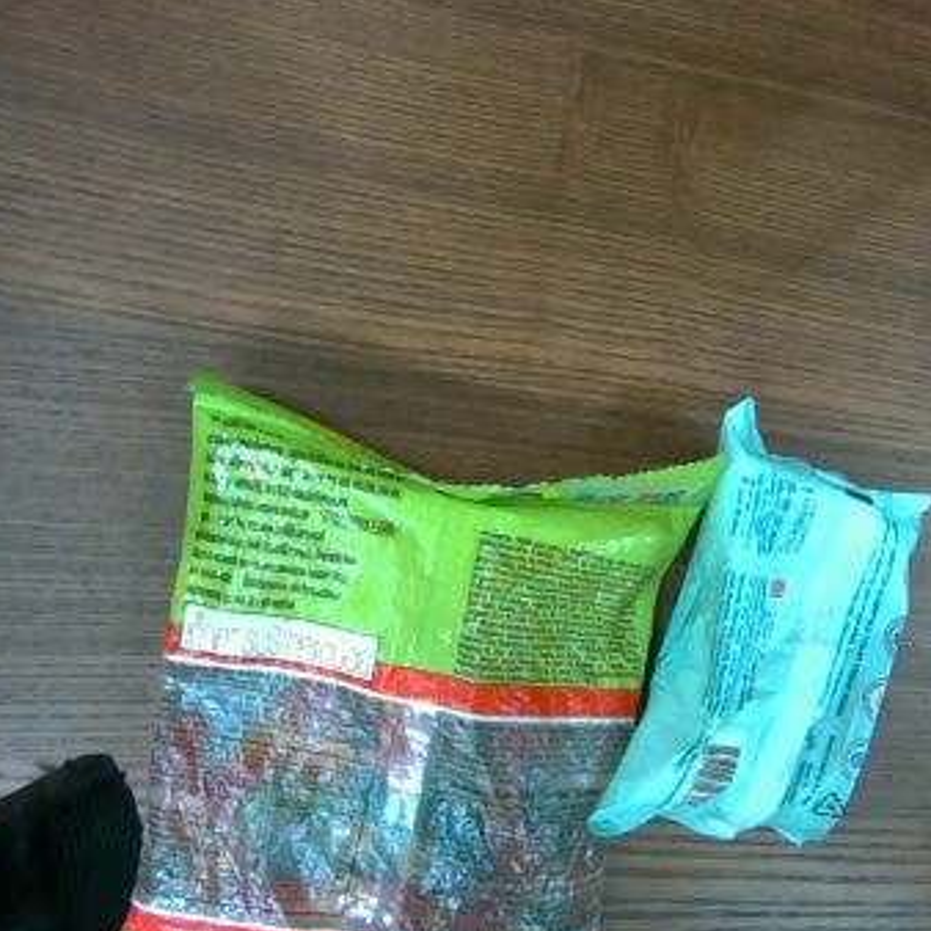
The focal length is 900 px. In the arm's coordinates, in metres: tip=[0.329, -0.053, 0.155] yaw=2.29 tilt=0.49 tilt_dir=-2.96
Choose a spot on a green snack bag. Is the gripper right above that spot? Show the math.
Green snack bag: at (409, 621)
Spot straight below the gripper: (438, 598)
Error right in the picture ≈ -0.007 m
Error up in the picture ≈ -0.005 m
Picture right, in the arm's axes = (cos(yaw), sin(yaw)) = (cos(2.29), sin(2.29)) = (-0.659, 0.752)
Picture up, in the arm's axes = (-sin(yaw), cos(yaw)) = (-0.752, -0.659)
Move = error right · picture right + error up · picture up = -0.007 · (-0.659, 0.752) + (-0.005) · (-0.752, -0.659) = (0.008, -0.002) m
Goal = tip + move = (0.329, -0.053) + (0.008, -0.002) = (0.337, -0.055) m
Length of the move = √(0.008² + (-0.002)²) = 0.008 m
Lined up (within 0.02 m)? 0.008 < 0.02, so yes
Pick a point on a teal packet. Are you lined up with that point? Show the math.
Teal packet: at (778, 659)
Spot straight below the gripper: (438, 598)
Error right in the picture ≈ 0.093 m
Error up in the picture ≈ -0.019 m
Picture right, in the arm's axes = (cos(yaw), sin(yaw)) = (cos(2.29), sin(2.29)) = (-0.659, 0.752)
Picture up, in the arm's axes = (-sin(yaw), cos(yaw)) = (-0.752, -0.659)
Move = error right · picture right + error up · picture up = 0.093 · (-0.659, 0.752) + (-0.019) · (-0.752, -0.659) = (-0.047, 0.082) m
Goal = tip + move = (0.329, -0.053) + (-0.047, 0.082) = (0.282, 0.029) m
Length of the move = √((-0.047)² + 0.082²) = 0.095 m
Lined up (within 0.02 m)? 0.095 ≥ 0.02, so no
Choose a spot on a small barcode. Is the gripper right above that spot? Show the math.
Small barcode: at (723, 758)
Spot straight below the gripper: (438, 598)
Error right in the picture ≈ 0.077 m
Error up in the picture ≈ -0.045 m
Picture right, in the arm's axes = (cos(yaw), sin(yaw)) = (cos(2.29), sin(2.29)) = (-0.659, 0.752)
Picture up, in the arm's axes = (-sin(yaw), cos(yaw)) = (-0.752, -0.659)
Move = error right · picture right + error up · picture up = 0.077 · (-0.659, 0.752) + (-0.045) · (-0.752, -0.659) = (-0.017, 0.088) m
Goal = tip + move = (0.329, -0.053) + (-0.017, 0.088) = (0.312, 0.035) m
Length of the move = √((-0.017)² + 0.088²) = 0.090 m
Lined up (within 0.02 m)? 0.090 ≥ 0.02, so no
